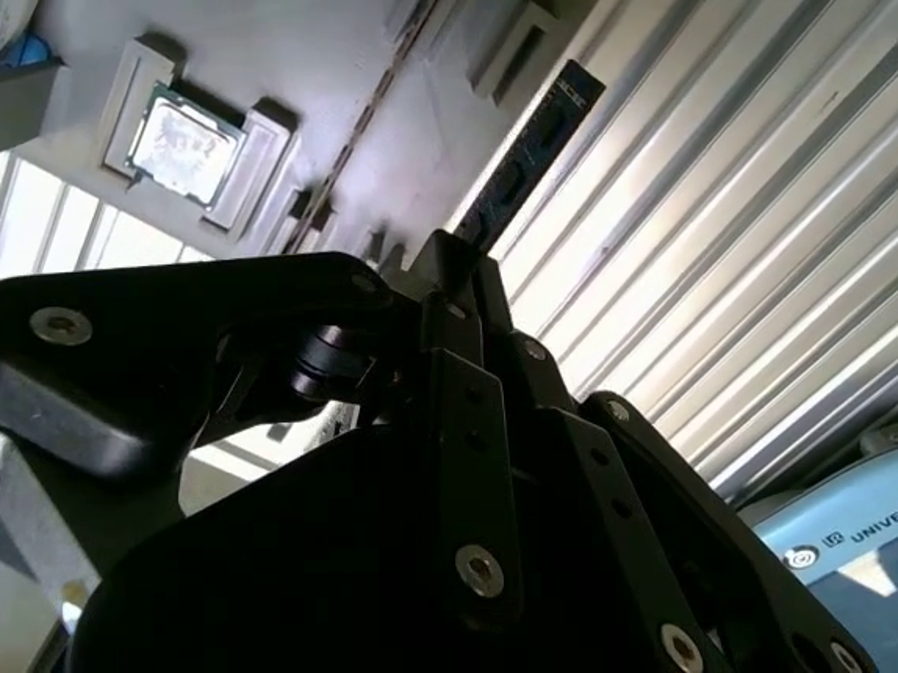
If I'm looking through this camera, how far away is the ram? Give it in centimeters.
14.5 cm
How long is the ram in reality? Give it in centimeters.
4.8 cm
